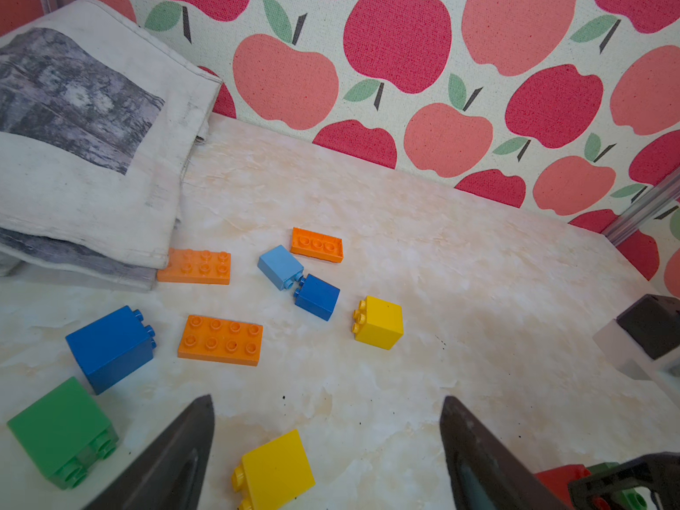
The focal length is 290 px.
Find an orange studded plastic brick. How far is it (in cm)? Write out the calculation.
Position in the image: (313, 244)
Endpoints: (292, 239), (343, 251)
Size in the image = sqrt((343 - 292)^2 + (251 - 239)^2) = 52 px
True size: about 6.5 cm
Depth = focal length * true size / size in the image = 290 * 6.5 / 52 = 36.2 cm
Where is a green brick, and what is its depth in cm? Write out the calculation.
Position in the image: (62, 430)
Endpoints: (41, 398), (90, 466)
Size in the image = sqrt((90 - 41)^2 + (466 - 398)^2) = 84 px
True size: about 4.6 cm
Depth = focal length * true size / size in the image = 290 * 4.6 / 84 = 15.9 cm
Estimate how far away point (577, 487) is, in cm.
19.2
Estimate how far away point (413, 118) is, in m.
0.574
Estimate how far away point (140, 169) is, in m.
0.308
